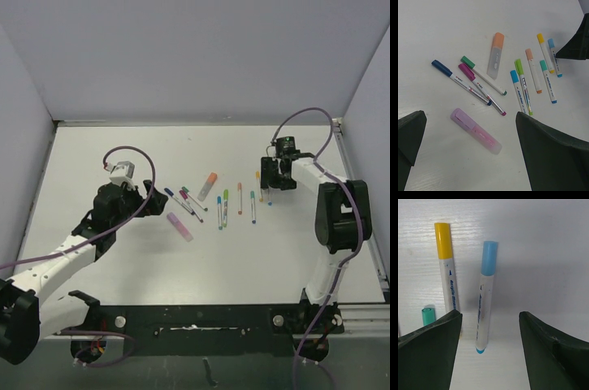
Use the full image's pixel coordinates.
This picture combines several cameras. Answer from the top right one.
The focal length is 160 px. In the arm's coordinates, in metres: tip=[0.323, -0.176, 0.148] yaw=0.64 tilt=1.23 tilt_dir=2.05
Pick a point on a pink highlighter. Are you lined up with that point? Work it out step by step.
Pink highlighter: at (475, 131)
Spot straight below the gripper: (438, 127)
Error right in the picture ≈ 0.065 m
Error up in the picture ≈ -0.005 m
Picture right, in the arm's axes = (cos(yaw), sin(yaw)) = (cos(0.64), sin(0.64)) = (0.802, 0.597)
Picture up, in the arm's axes = (-sin(yaw), cos(yaw)) = (-0.597, 0.802)
Move = error right × picture right + error up × picture up = 0.065 × (0.802, 0.597) + (-0.005) × (-0.597, 0.802) = (0.055, 0.035) m
Goal = tip + move = (0.323, -0.176) + (0.055, 0.035) = (0.378, -0.141) m
Distance to move = √(0.055² + 0.035²) = 0.065 m
Lined up (within 0.02 m)? 0.065 ≥ 0.02, so no
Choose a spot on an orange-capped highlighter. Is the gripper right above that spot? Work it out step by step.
Orange-capped highlighter: at (496, 55)
Spot straight below the gripper: (438, 127)
Error right in the picture ≈ 0.111 m
Error up in the picture ≈ 0.163 m
Picture right, in the arm's axes = (cos(yaw), sin(yaw)) = (cos(0.64), sin(0.64)) = (0.802, 0.597)
Picture up, in the arm's axes = (-sin(yaw), cos(yaw)) = (-0.597, 0.802)
Move = error right × picture right + error up × picture up = 0.111 × (0.802, 0.597) + 0.163 × (-0.597, 0.802) = (-0.008, 0.197) m
Goal = tip + move = (0.323, -0.176) + (-0.008, 0.197) = (0.315, 0.021) m
Distance to move = √((-0.008)² + 0.197²) = 0.197 m
Lined up (within 0.02 m)? 0.197 ≥ 0.02, so no
